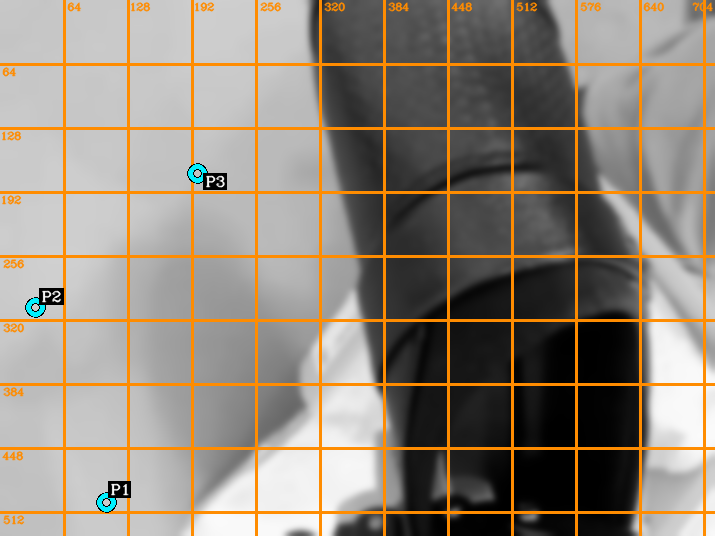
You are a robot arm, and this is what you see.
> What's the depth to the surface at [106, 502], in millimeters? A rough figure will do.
364
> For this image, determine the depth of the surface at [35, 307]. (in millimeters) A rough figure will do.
345
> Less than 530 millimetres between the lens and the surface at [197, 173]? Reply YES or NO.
YES
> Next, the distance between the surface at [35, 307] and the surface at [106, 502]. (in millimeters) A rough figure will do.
182
